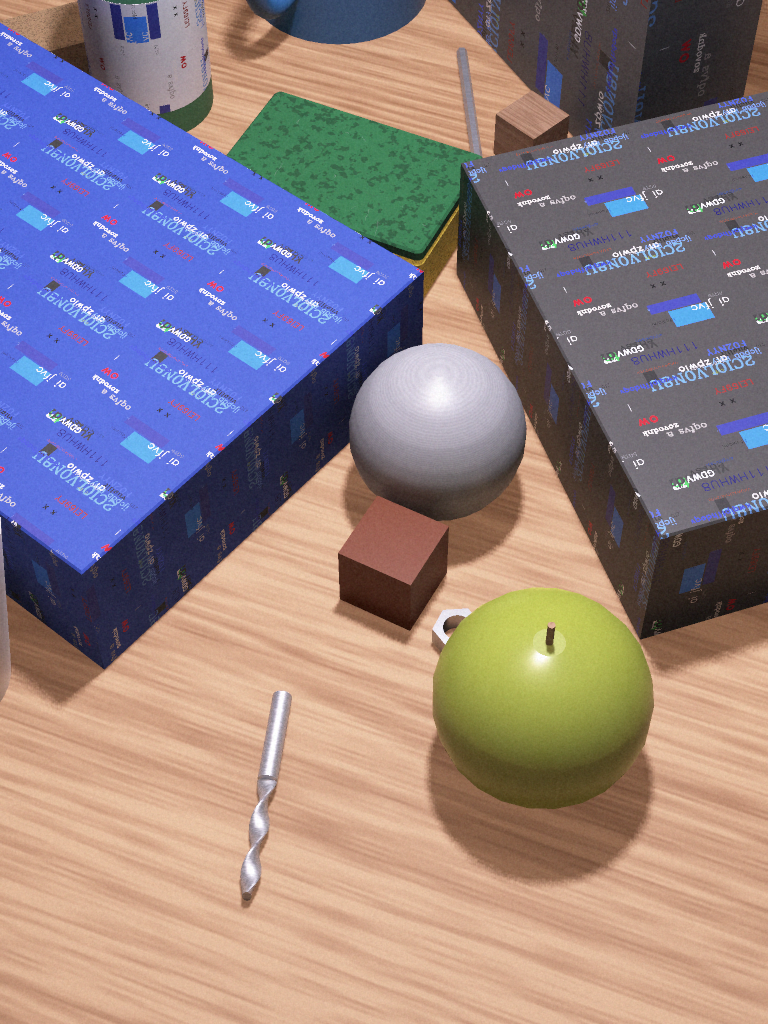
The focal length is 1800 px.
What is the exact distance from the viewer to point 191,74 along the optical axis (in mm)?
807

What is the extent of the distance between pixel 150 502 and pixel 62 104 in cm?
21.4

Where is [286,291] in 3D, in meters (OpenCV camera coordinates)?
(-0.037, -0.083, 0.682)

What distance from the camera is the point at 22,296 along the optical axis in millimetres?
681

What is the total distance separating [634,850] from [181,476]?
20.2 cm

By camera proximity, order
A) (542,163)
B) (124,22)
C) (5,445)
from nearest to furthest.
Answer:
(5,445)
(542,163)
(124,22)

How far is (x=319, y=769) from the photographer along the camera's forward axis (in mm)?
630

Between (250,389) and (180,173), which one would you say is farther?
(180,173)

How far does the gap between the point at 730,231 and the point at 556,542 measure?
0.14 m

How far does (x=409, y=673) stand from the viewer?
2.142 feet

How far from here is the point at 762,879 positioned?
0.60 meters

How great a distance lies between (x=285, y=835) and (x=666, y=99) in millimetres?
361

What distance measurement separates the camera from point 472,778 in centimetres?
59.4

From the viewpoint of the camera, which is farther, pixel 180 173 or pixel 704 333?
pixel 180 173

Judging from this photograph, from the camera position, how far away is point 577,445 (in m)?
0.67

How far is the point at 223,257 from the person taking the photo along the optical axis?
2.274 feet

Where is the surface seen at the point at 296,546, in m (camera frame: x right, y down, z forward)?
(-0.033, 0.013, 0.687)
